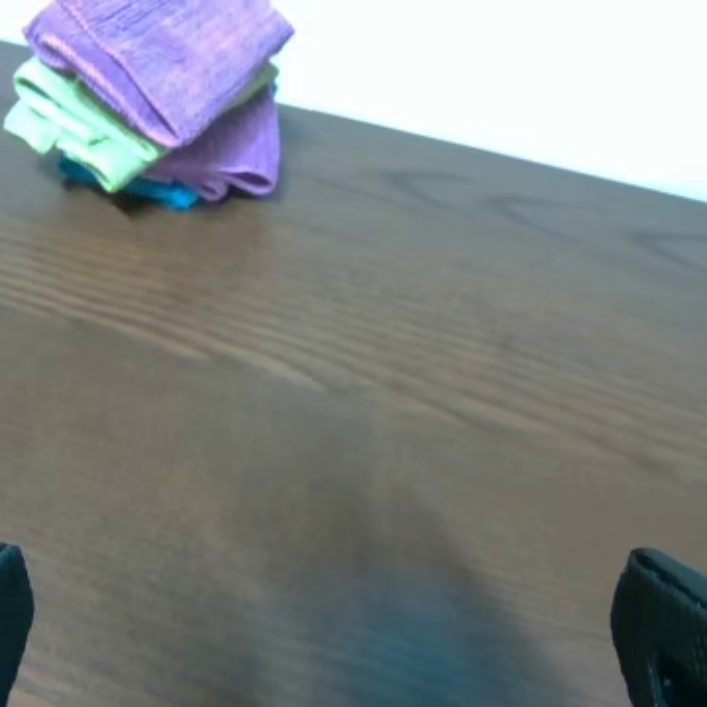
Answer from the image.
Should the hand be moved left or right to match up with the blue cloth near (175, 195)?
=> I'd say left.
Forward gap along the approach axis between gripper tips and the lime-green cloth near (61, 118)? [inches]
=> Looks like 12.7 in.
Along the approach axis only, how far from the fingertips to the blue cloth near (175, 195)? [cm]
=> The blue cloth near (175, 195): 35.6 cm.
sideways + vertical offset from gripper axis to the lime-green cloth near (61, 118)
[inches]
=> Move the gripper 5.9 in left and 1.3 in up.
